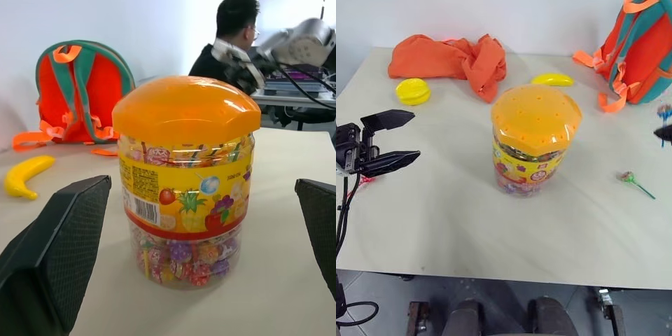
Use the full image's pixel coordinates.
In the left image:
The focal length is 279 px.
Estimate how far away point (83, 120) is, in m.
0.681
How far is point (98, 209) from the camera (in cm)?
8.9
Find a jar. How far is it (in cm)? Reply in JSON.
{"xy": [187, 176], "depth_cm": 21.8}
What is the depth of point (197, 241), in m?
0.239
